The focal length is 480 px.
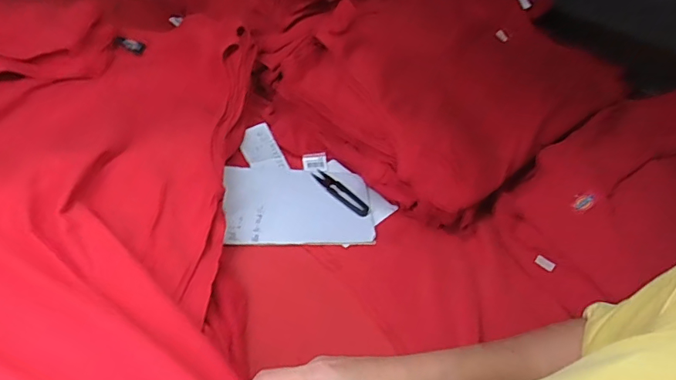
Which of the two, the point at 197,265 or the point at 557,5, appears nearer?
the point at 197,265

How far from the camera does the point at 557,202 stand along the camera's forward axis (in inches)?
24.00

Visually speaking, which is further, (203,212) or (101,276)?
(203,212)

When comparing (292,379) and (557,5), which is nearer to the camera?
(292,379)

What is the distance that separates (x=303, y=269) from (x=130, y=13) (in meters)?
0.71

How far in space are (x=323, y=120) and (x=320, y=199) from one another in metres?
0.13

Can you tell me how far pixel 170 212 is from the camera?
51.6 centimetres

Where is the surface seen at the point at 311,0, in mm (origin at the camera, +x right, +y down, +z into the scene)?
(-39, -277, 703)

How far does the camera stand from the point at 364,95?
2.233ft

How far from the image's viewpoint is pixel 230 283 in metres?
0.54

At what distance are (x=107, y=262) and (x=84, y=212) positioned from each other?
0.07 meters

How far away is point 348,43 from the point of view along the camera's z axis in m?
0.69

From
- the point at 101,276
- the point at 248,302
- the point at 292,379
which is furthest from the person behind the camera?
the point at 248,302

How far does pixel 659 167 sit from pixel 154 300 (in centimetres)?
64.5

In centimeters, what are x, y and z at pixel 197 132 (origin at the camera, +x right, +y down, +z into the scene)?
(-17.6, -7.2, 60.2)

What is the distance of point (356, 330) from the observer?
0.56 m

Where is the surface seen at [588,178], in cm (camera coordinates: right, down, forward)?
(32.3, -1.5, 62.1)

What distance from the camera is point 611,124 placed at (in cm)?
70.4

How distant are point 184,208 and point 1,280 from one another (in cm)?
17.5

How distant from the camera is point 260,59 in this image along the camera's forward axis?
73.6 cm

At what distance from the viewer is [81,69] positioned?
65.3 cm

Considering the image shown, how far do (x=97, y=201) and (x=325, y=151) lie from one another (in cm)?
31.4

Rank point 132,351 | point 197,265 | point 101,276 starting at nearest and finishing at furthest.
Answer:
point 132,351
point 101,276
point 197,265
